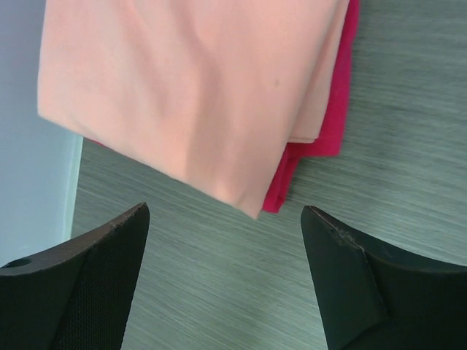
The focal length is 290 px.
Laterally, the salmon-pink t-shirt at (198, 81) lies away from the gripper tips by 0.020 m to the left.
The gripper's remaining advance to be level with the salmon-pink t-shirt at (198, 81) is 0.091 m.
The folded crimson red t-shirt at (330, 120) is positioned to the gripper's right.
The fingertips would draw even with the folded crimson red t-shirt at (330, 120) after a forward move of 0.081 m.
